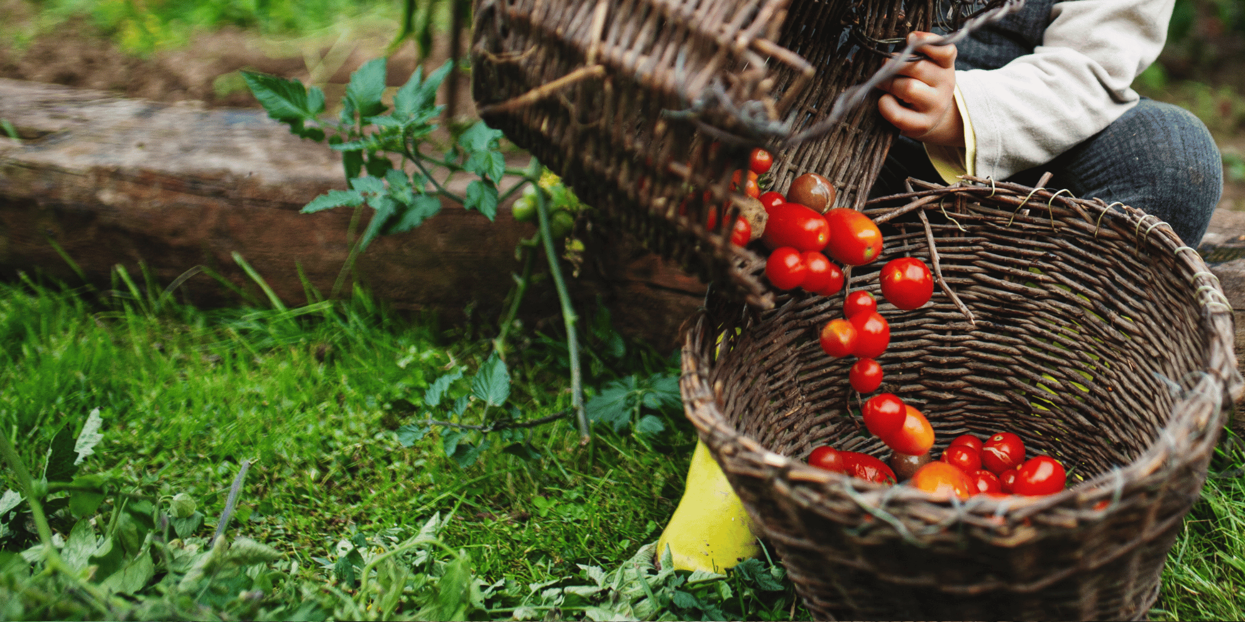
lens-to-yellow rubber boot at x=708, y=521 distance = 61 centimetres
